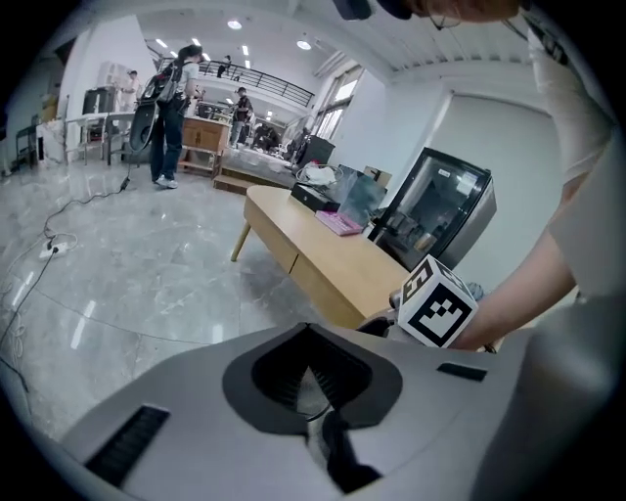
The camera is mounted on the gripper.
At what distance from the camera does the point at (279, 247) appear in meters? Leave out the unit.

0.50

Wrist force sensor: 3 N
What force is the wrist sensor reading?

The wrist force sensor reads 3 N.

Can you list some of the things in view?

There is a wooden table, a dark glass-fronted cabinet, a cube with black and white markers, cables on the floor and several people.

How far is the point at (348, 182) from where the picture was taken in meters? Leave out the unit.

1.56

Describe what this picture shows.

A wide-angle view of an indoor space with a shiny floor, where people stand in the background and someone's arm is close to the camera on the right.

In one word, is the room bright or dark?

Bright

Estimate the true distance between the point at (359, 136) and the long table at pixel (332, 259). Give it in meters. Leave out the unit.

2.96

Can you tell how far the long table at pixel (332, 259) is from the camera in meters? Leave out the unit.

0.43

